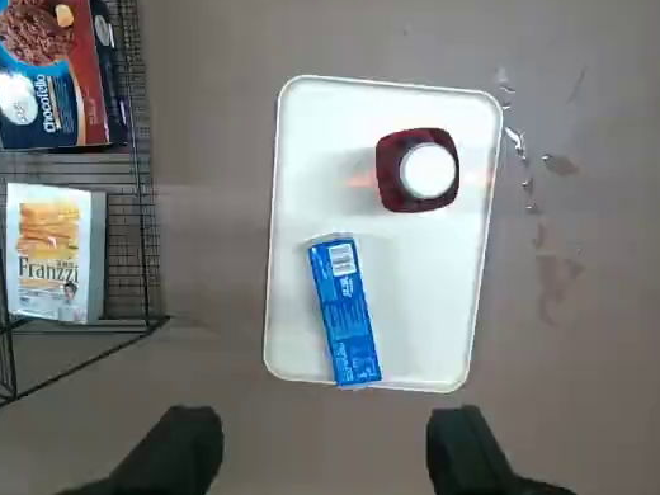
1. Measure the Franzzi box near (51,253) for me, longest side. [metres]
Roughly 0.16 m.
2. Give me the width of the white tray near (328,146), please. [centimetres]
My estimate is 27 cm.
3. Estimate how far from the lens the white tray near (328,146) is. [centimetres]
I'd estimate 59 cm.
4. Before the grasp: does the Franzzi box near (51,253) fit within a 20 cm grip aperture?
yes
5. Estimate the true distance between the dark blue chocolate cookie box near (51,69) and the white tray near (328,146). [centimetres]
The distance is about 30 cm.
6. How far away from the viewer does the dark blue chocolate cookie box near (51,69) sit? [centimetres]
I'd say 51 cm.
